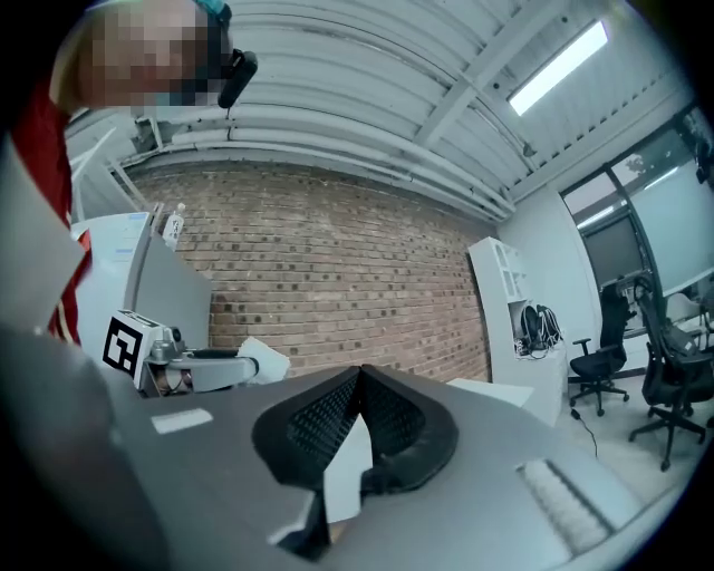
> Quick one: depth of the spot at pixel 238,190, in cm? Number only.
92.2
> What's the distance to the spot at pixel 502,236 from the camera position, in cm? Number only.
209.8
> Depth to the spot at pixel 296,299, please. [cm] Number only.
89.2
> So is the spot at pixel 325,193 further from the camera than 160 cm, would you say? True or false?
false
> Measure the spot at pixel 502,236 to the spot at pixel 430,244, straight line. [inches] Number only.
68.4
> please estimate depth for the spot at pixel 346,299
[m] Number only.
1.001
